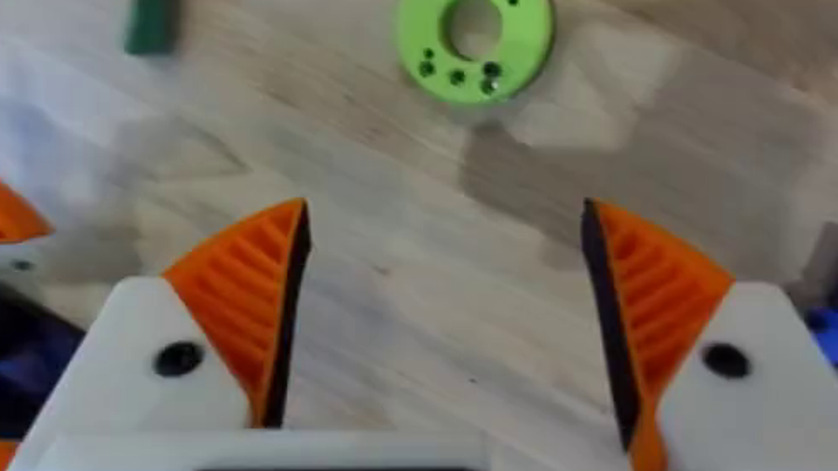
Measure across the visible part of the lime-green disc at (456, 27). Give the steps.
True span ≈ 8.9 cm
Edges: (398, 27), (553, 27)
Apparent span = 553 − 398 = 155 px
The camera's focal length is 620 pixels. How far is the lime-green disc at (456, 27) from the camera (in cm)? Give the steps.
Distance from the camera = focal length × true span / apparent span = 620 × 8.9 / 155 = 35.6 cm
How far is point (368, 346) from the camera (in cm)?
43.6
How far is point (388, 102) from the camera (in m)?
0.39
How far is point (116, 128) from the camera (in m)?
0.45
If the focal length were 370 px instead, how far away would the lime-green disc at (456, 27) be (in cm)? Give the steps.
Distance from the camera = focal length × true span / apparent span = 370 × 8.9 / 155 = 21.2 cm
